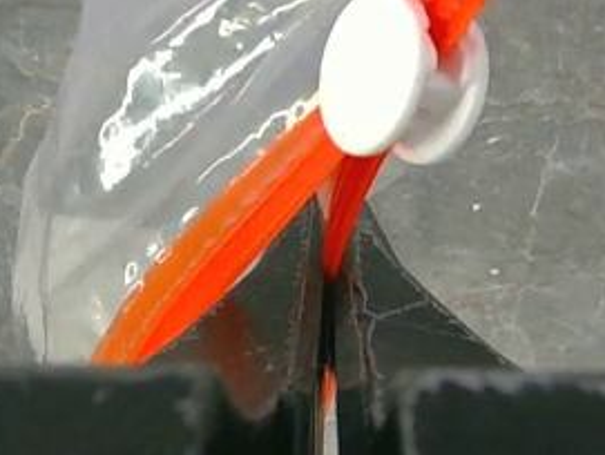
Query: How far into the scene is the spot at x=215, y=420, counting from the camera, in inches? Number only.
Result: 1.5
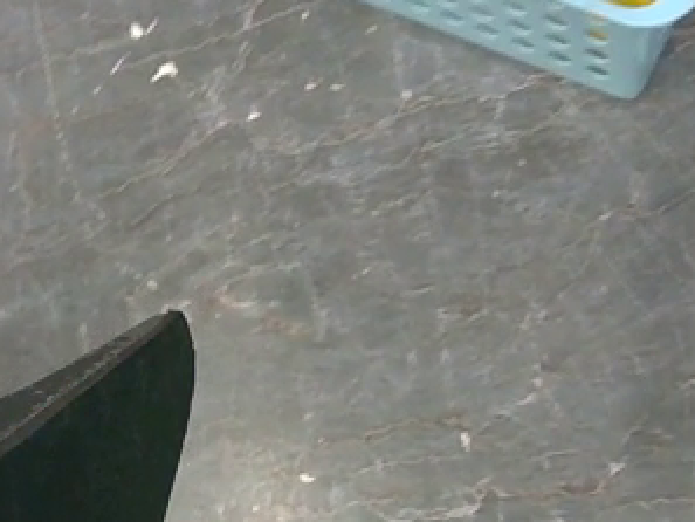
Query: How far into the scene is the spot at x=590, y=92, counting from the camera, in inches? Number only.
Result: 13.5
